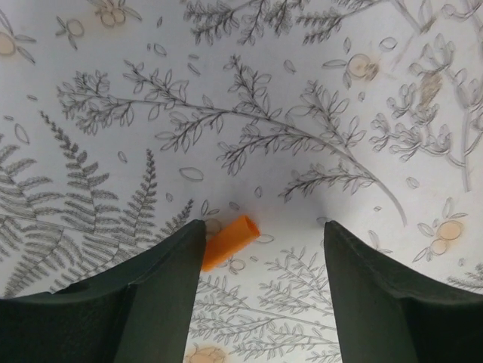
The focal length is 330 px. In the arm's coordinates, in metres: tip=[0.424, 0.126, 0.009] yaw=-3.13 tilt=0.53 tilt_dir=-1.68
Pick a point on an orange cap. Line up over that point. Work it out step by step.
Orange cap: at (240, 234)
Where the gripper would land: (263, 222)
Gap right in the picture ≈ -0.011 m
Gap up in the picture ≈ -0.003 m
Picture right, in the arm's axes = (cos(yaw), sin(yaw)) = (cos(-3.13), sin(-3.13)) = (-1.000, -0.012)
Picture up, in the arm's axes = (-sin(yaw), cos(yaw)) = (0.012, -1.000)
Move = gap right × picture right + gap up × picture up = -0.011 × (-1.000, -0.012) + (-0.003) × (0.012, -1.000) = (0.011, 0.003) m
Target = tip + move = (0.424, 0.126) + (0.011, 0.003) = (0.435, 0.129) m
Distance to move = √(0.011² + 0.003²) = 0.011 m
Already lined up (within 0.02 m)? 0.011 < 0.02, so yes
